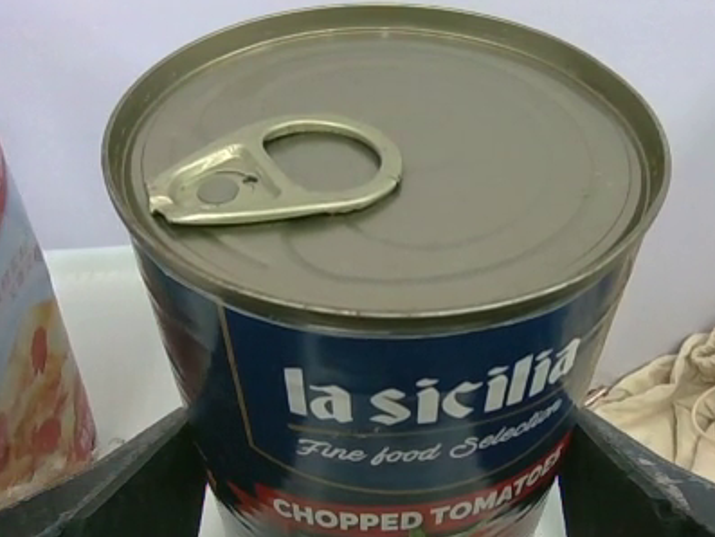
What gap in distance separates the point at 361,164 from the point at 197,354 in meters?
0.03

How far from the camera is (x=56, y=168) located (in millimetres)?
364

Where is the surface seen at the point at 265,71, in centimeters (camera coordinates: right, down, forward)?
(-1.4, -2.9, 10.9)

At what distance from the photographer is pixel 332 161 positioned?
94 millimetres

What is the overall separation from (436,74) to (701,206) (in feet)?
1.39

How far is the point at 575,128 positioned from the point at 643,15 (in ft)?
1.03

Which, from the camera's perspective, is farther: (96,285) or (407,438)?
(96,285)

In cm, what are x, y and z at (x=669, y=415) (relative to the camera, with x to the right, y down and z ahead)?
(25.8, 12.1, 56.0)

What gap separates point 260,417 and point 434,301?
0.03 meters

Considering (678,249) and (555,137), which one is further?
(678,249)

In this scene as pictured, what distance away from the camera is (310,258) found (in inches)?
3.15

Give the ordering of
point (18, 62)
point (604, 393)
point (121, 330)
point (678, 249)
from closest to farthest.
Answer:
1. point (121, 330)
2. point (18, 62)
3. point (678, 249)
4. point (604, 393)

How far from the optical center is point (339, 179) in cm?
9.1

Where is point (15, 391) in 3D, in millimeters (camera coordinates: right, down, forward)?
(-65, 24, 135)

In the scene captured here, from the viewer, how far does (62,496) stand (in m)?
0.10

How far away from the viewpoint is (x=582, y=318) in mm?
82

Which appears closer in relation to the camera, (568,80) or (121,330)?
(568,80)

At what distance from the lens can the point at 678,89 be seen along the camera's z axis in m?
0.40

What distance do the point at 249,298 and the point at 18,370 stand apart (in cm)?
8.4

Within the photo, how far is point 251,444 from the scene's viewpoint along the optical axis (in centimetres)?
9.4

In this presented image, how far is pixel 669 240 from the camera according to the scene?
0.48 metres

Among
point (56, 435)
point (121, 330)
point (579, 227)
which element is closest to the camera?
point (579, 227)

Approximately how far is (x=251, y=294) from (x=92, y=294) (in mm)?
158
